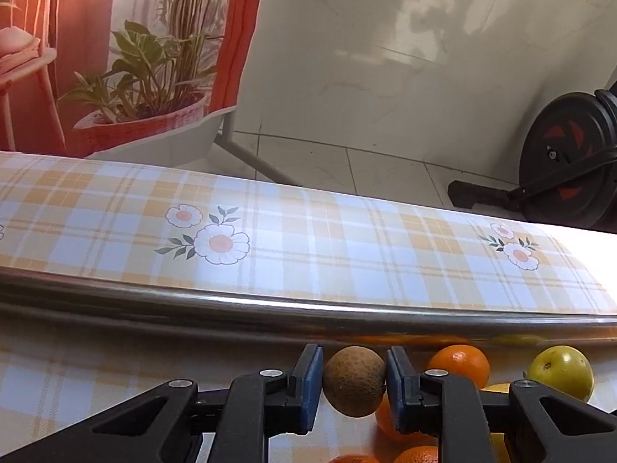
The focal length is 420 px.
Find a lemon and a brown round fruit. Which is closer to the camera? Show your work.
Lemon: pixel (560, 368), depth ≈ 22.7 cm
Brown round fruit: pixel (354, 373), depth ≈ 13.7 cm
Depths: 13.7 < 22.7
Closer: brown round fruit
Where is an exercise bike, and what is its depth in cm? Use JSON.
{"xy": [587, 171], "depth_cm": 102.3}
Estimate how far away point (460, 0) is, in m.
1.061
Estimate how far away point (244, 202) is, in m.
0.315
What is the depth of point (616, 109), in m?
0.940
